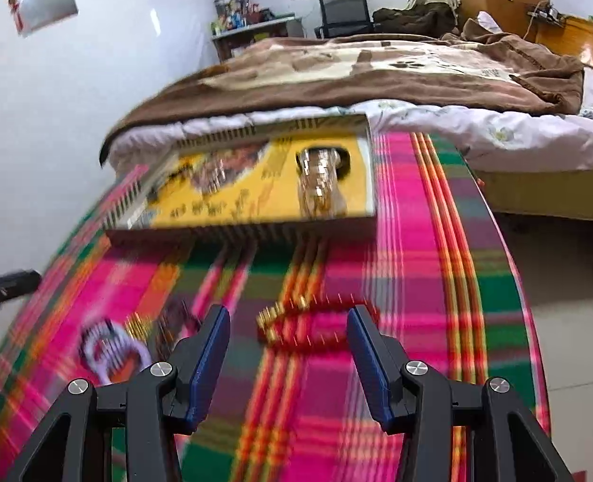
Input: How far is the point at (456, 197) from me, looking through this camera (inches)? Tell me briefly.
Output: Looking through the camera, the point at (456, 197) is about 10.9 inches away.
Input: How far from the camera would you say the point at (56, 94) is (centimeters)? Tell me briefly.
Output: From the lens, the point at (56, 94) is about 95.4 centimeters away.
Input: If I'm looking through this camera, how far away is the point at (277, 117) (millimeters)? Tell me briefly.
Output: Measured from the camera, the point at (277, 117) is 658 millimeters away.
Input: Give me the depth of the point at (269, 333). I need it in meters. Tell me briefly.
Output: Relative to the camera, the point at (269, 333) sits at a depth of 0.204 meters.
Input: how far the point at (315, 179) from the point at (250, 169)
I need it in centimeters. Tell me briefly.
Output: The 3D distance between the point at (315, 179) and the point at (250, 169) comes to 15.5 centimeters.
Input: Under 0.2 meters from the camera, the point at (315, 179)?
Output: no
